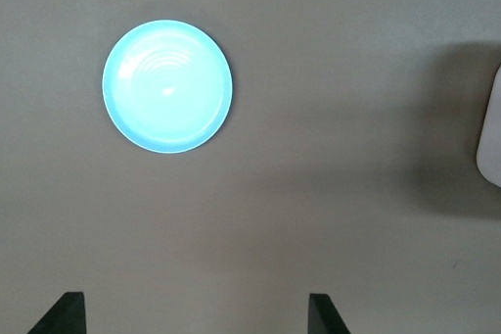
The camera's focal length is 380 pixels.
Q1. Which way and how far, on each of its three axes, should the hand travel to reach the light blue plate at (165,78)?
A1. 0.069 m left; 0.162 m up; 0.397 m forward.

